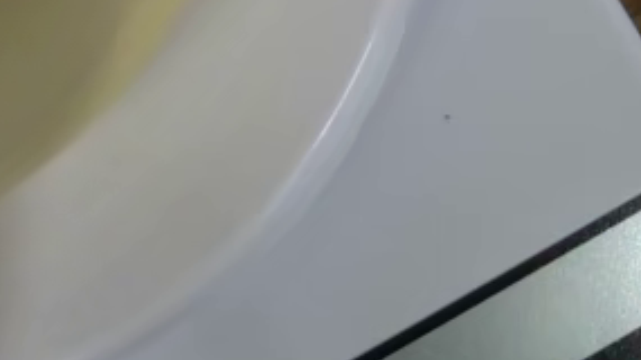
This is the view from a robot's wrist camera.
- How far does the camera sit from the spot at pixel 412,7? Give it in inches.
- 3.8 in
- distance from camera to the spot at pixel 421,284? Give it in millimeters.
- 94 mm
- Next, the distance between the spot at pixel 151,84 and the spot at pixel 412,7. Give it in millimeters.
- 34 mm
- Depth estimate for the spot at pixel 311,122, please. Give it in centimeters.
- 8.8 cm
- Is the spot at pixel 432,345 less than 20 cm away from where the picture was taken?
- Yes
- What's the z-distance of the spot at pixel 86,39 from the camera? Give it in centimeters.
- 8.7 cm
